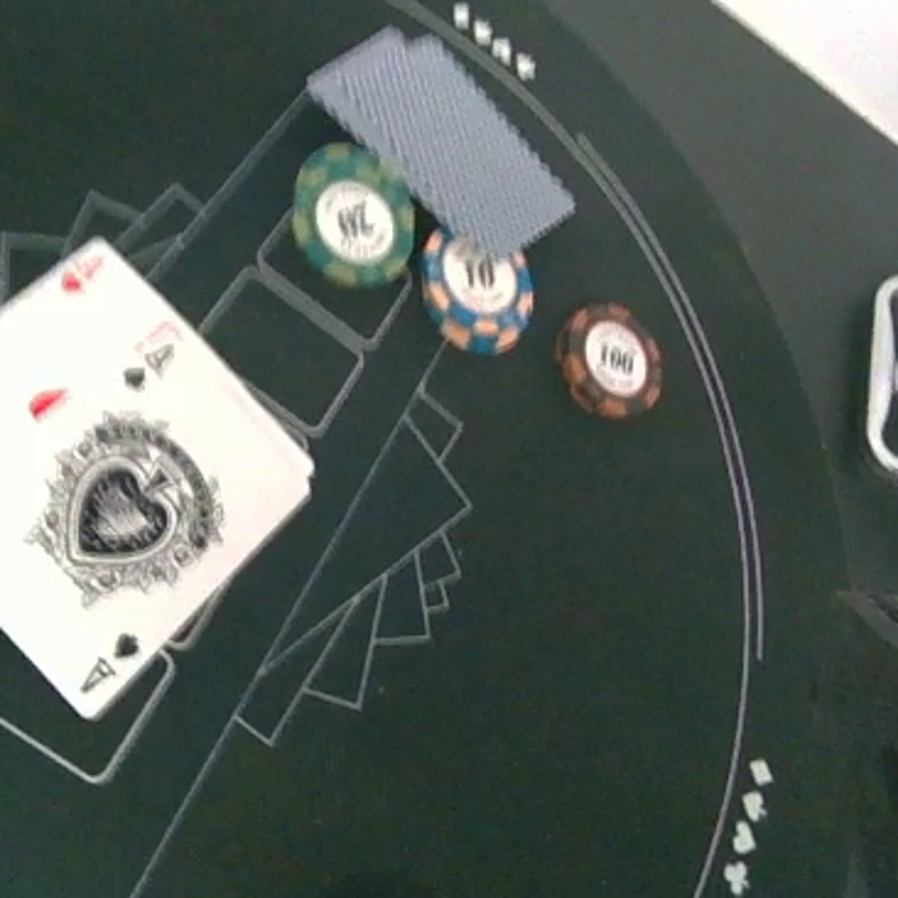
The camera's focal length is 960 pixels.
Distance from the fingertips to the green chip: 0.210 m.
